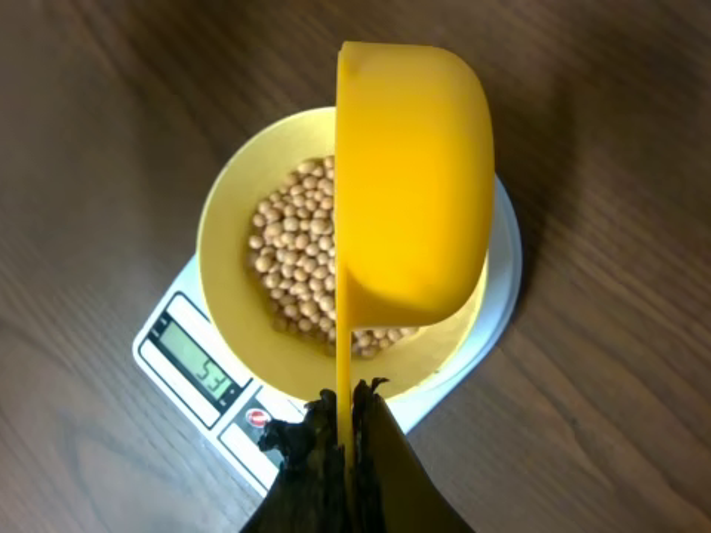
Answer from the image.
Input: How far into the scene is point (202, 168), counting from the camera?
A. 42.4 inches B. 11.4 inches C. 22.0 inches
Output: B.
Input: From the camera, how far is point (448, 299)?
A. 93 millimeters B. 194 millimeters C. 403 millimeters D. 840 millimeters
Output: A.
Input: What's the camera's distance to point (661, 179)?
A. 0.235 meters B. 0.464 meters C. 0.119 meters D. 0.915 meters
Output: A.
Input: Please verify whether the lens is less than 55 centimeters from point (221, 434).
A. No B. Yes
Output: B.
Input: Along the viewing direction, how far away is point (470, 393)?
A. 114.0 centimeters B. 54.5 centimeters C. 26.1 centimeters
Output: C.
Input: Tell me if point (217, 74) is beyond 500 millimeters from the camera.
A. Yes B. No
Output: B.
